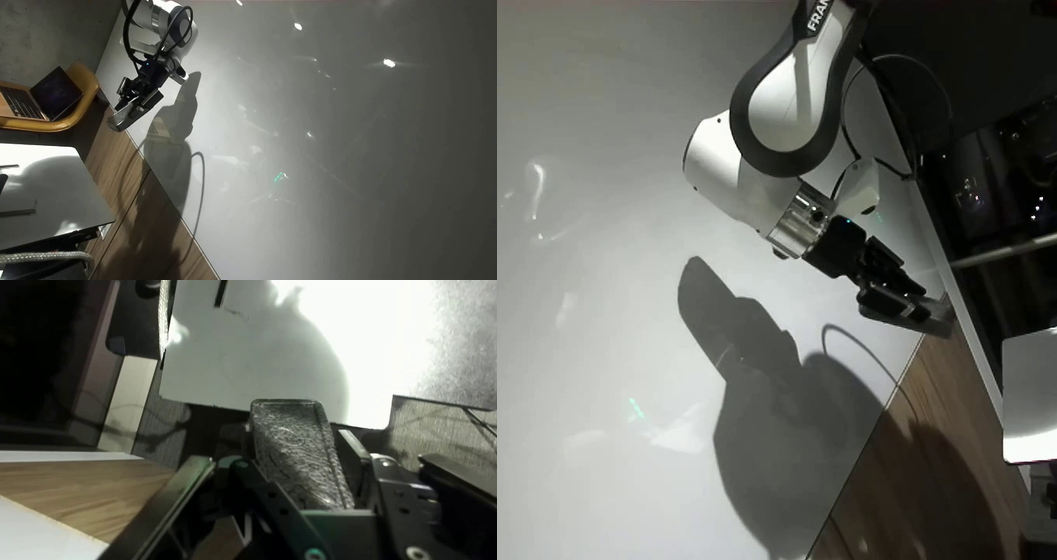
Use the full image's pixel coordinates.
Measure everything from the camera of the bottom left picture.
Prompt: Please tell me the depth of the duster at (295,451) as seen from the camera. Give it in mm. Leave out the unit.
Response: 157

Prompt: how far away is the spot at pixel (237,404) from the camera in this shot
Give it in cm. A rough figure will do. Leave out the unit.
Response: 37

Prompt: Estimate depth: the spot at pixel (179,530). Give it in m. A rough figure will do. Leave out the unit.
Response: 0.09

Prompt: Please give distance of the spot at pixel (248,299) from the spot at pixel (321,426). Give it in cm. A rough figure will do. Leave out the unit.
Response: 27

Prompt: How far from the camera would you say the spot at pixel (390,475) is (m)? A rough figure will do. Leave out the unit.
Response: 0.11

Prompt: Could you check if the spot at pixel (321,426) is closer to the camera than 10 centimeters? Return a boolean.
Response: false

